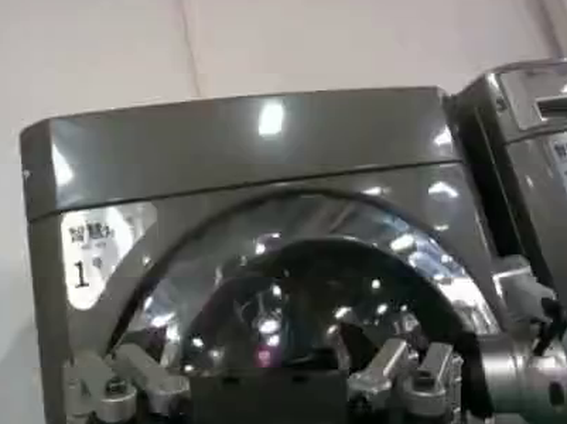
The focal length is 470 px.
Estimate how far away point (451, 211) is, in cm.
68.5
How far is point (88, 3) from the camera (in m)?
1.42
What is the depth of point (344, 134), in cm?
67.2
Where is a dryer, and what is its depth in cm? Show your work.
Position in the image: (256, 228)
Edges: (35, 301), (489, 249)
Apparent size = √((489 - 35)² + (301 - 249)²) = 457 px
Actual size ≈ 63.0 cm
Depth = focal length · actual size / apparent size = 470 · 63.0 / 457 = 64.8 cm
